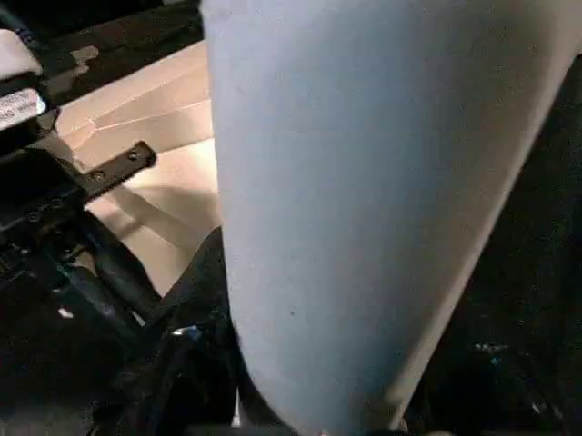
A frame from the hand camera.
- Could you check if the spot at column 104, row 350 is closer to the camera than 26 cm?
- yes
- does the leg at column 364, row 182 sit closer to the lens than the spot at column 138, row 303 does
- yes
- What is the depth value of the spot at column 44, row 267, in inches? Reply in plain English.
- Seen from the camera, the spot at column 44, row 267 lies at a depth of 7.8 in.
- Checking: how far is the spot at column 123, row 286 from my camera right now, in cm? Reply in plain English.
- The distance from the camera to the spot at column 123, row 286 is 20.9 cm.
